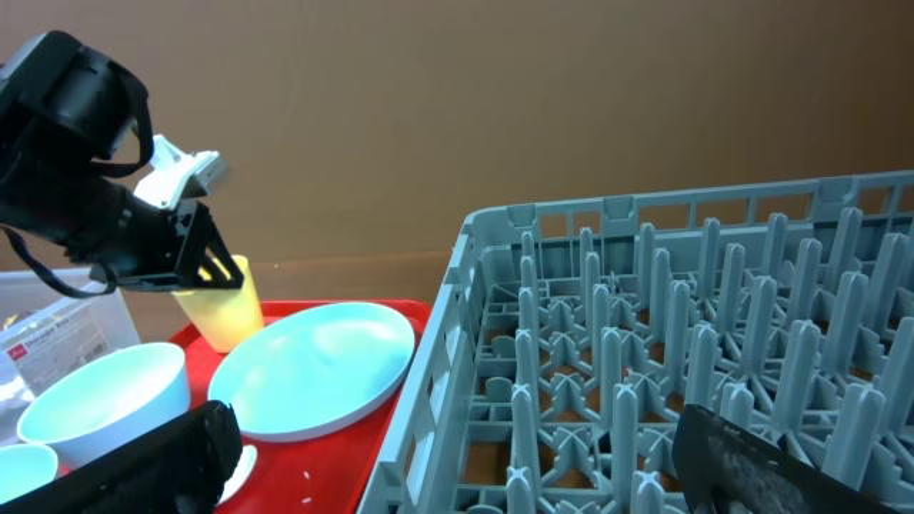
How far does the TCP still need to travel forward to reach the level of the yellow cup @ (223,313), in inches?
It's 12.5 in.
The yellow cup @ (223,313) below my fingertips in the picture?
No.
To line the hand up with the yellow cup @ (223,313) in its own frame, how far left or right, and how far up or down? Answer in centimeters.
It's 22.9 cm to the left and 17.0 cm down.
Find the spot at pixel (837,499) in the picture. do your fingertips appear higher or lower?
The fingertips are higher in the picture.
